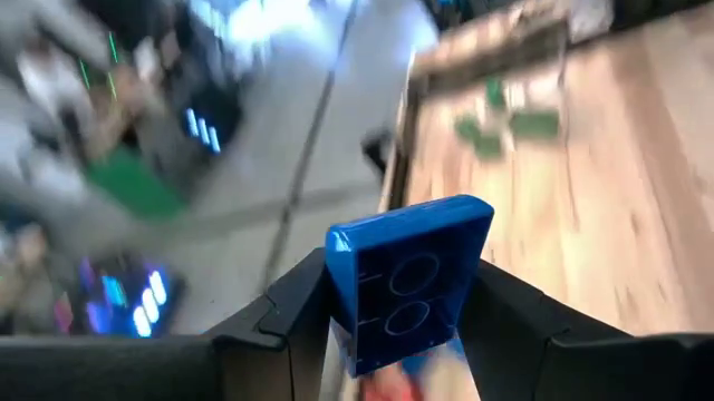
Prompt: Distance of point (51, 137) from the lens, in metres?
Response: 3.11

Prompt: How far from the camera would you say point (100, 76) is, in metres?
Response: 3.05

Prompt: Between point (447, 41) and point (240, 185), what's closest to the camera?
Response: point (447, 41)

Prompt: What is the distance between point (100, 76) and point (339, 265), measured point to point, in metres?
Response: 3.87

